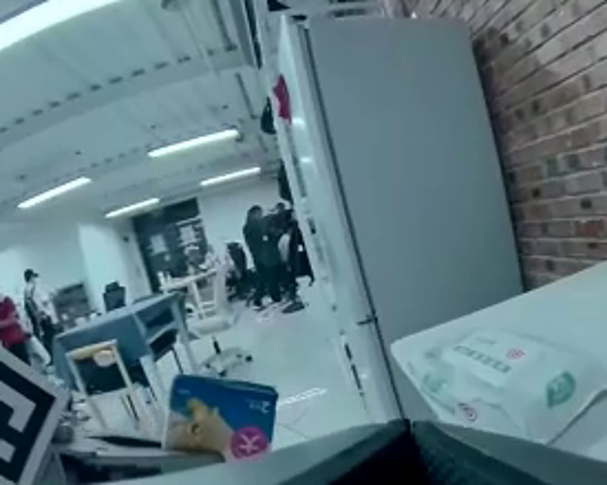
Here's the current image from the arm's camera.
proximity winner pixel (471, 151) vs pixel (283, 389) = pixel (471, 151)
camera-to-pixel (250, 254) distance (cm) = 425.6
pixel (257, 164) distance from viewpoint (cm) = 447.2
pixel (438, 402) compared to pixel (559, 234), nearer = pixel (438, 402)
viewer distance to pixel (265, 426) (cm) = 23.7
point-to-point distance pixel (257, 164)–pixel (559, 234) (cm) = 405.9
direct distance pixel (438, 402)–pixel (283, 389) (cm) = 217.1
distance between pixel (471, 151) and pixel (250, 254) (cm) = 357.4
